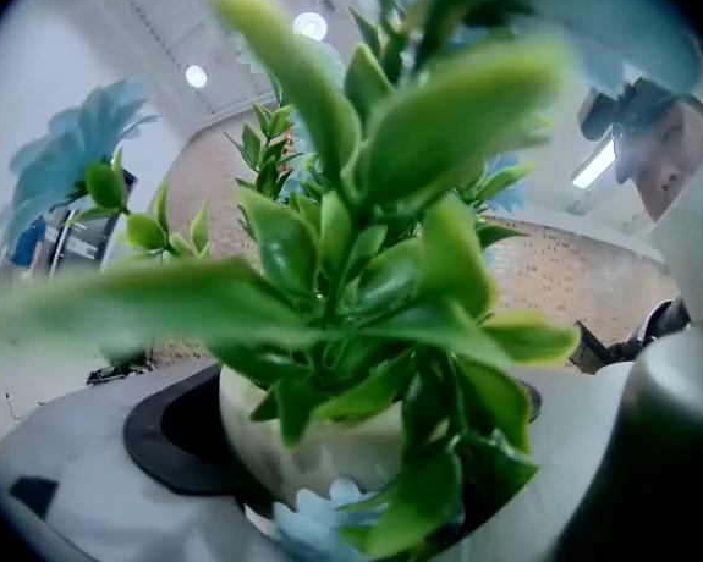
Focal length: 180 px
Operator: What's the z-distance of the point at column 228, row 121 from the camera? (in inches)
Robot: Around 120.2 inches.
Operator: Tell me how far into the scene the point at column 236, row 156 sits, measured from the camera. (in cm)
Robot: Around 248.8 centimetres.
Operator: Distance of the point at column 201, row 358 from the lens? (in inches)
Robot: Around 67.2 inches.
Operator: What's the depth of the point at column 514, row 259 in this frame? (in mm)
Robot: Around 1514 millimetres.
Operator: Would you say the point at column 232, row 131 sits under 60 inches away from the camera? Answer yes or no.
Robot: No.
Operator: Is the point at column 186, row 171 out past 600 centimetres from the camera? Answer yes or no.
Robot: No.
